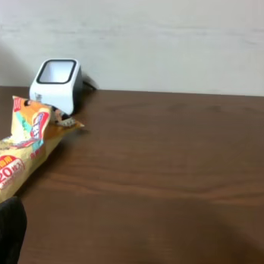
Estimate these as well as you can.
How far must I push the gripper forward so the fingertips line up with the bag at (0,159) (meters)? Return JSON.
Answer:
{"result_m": 0.18}
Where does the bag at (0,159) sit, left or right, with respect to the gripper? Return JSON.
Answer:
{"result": "left"}
